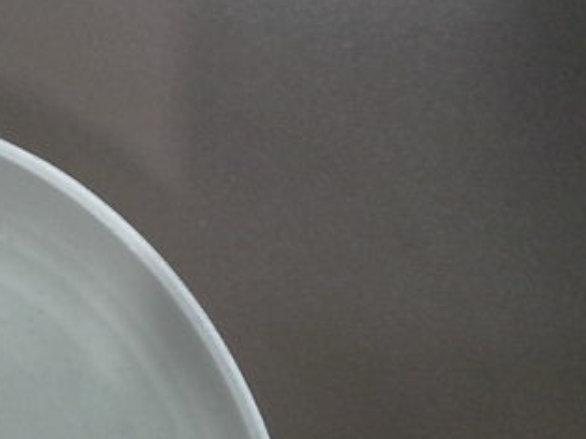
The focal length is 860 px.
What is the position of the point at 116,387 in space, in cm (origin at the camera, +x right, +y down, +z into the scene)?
(-3.7, 3.5, 17.9)

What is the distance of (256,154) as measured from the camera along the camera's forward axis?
7.42 inches

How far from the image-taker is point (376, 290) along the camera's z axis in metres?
0.18

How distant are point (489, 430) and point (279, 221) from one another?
0.06 metres

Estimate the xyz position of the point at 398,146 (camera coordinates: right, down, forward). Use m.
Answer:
(0.022, -0.016, 0.187)

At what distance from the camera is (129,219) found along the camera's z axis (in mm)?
188

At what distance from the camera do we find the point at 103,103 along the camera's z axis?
0.19 metres

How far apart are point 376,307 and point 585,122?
58 millimetres

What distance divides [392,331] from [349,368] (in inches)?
0.47

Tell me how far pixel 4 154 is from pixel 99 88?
3.2 cm

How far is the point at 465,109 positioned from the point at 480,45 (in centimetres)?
1.4

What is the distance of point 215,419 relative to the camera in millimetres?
169

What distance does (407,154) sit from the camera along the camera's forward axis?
187mm

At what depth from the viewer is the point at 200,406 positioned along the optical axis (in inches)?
6.71

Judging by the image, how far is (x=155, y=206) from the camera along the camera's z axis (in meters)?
0.19

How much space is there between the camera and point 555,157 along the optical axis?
185 mm

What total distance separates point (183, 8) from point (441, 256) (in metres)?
0.08

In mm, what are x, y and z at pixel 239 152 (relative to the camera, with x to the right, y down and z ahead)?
(-12, -15, 189)
